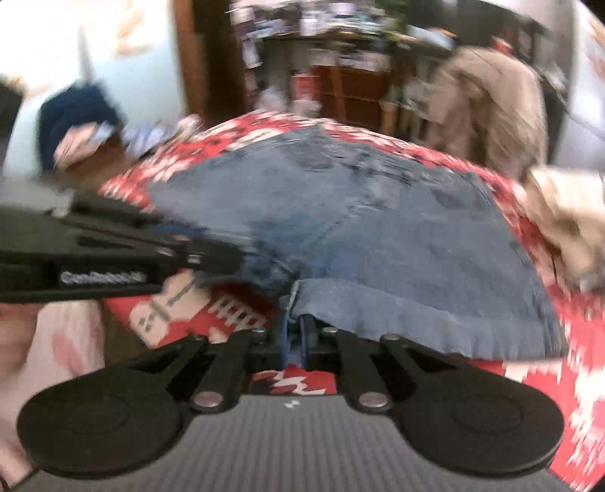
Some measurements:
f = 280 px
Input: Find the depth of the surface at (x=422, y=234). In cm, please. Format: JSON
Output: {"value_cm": 28.6}
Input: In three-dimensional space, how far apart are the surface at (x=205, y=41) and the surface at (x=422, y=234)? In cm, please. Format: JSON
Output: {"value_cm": 305.8}
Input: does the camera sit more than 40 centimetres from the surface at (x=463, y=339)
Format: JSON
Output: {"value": false}
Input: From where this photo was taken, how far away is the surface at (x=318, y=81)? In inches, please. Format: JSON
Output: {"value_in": 67.4}
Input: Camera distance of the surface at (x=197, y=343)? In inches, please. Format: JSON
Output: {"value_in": 3.2}
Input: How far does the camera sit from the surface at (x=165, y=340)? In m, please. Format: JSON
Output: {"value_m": 0.217}
